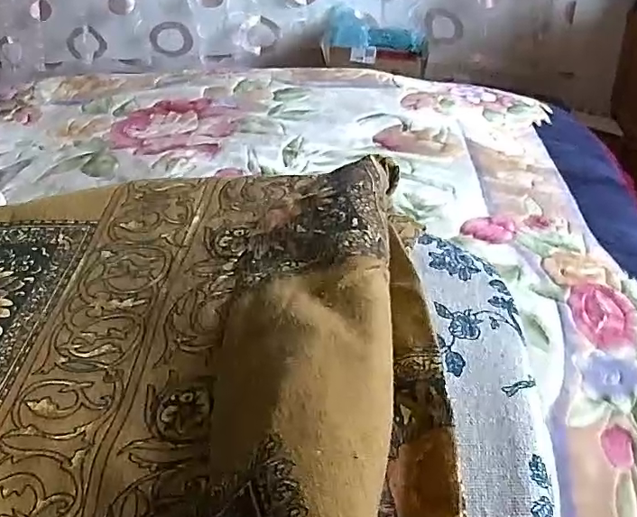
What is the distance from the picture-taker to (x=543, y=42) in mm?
1814

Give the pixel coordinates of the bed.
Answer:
(582, 308)

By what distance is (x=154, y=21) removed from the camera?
1.803m

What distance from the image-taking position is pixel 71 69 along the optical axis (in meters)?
1.894

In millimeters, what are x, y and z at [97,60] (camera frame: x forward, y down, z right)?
(1882, -773, -770)

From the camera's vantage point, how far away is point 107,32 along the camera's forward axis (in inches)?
71.59

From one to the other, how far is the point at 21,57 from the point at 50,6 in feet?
0.796

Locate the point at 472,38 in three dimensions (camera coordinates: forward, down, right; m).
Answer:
(1.834, -0.803, 0.531)

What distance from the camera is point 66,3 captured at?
5.718 ft

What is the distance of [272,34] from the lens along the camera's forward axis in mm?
1846

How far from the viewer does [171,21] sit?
71.06 inches

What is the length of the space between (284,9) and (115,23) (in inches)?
22.88

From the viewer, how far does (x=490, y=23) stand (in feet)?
5.888
